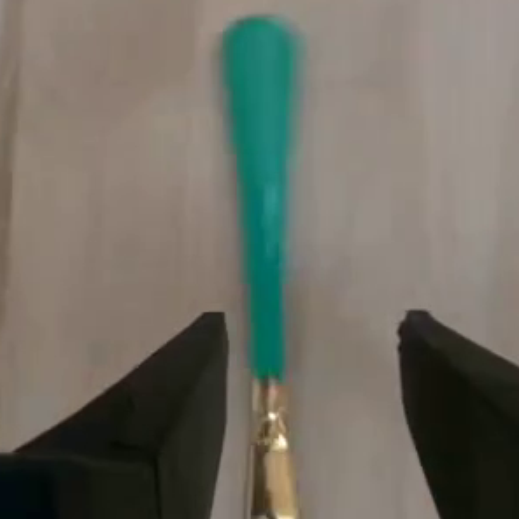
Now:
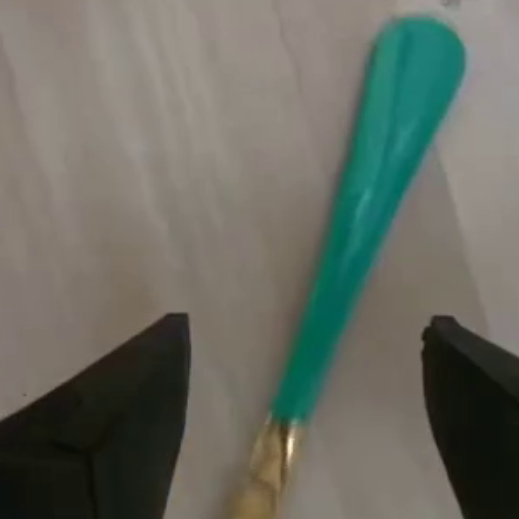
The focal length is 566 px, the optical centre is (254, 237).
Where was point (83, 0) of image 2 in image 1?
out of view
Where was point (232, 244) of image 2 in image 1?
[500, 47]
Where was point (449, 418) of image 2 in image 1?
on the gripper
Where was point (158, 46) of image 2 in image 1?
out of view
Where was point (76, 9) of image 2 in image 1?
out of view
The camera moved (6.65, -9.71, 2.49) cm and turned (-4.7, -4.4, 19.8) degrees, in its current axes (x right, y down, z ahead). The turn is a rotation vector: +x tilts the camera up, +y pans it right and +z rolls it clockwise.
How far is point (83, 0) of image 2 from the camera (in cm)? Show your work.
In image 1: out of view, so can't triangulate
Depth by eye ≈ 13.2 cm
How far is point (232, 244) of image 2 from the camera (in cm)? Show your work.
In image 1: (500, 47)
Lens distortion: small
Without the rotation = (500, 47) rotated by (4.7, 4.4, -19.8) degrees = (469, -99)
Disparity in y = -99 - 244 = -343 px
Pixels from centre = -99 - 237 = -336 px
Depth = (focal length * move down - pixels from centre * move ahead) / disparity = (566 * (-9.71) - (-336) * 2.49) / (-343) = (-5495.86 - (-836.64)) / (-343) = -4659.22 / (-343) = 13.6 cm
